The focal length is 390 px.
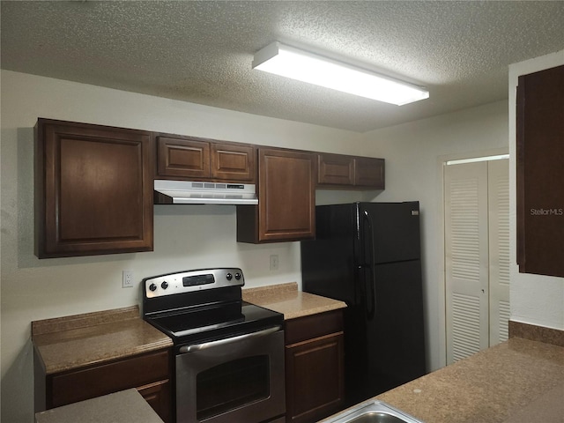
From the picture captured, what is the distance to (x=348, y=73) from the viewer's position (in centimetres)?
205

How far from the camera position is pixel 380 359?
114 inches

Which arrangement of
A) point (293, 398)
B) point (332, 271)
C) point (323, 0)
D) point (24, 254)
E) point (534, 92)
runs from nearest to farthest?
point (534, 92)
point (323, 0)
point (24, 254)
point (293, 398)
point (332, 271)

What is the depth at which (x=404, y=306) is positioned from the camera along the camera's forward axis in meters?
3.10

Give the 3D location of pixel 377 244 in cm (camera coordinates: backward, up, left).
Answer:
(-295, -25, -73)

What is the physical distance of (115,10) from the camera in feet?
4.95

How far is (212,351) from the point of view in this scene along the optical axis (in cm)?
221

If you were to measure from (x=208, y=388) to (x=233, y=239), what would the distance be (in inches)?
43.4

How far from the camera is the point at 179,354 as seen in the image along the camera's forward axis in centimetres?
211

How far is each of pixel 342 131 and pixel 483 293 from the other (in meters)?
1.85

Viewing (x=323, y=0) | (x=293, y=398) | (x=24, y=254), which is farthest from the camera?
(x=293, y=398)

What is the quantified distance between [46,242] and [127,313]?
2.41 ft

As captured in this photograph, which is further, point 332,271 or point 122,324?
point 332,271

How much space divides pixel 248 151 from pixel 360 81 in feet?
2.97

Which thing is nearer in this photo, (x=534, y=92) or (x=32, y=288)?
(x=534, y=92)

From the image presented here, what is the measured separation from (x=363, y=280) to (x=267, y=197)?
36.8 inches

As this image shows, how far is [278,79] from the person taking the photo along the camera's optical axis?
7.50 ft

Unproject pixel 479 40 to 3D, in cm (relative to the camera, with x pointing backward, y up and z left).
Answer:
(-181, 80, -92)

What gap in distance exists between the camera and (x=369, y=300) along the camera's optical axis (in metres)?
2.85

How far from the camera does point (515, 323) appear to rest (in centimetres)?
207

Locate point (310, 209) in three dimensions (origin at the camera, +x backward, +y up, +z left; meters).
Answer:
(-3.01, 0.02, -0.22)

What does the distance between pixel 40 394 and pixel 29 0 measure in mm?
1772

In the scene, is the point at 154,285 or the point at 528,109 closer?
the point at 528,109
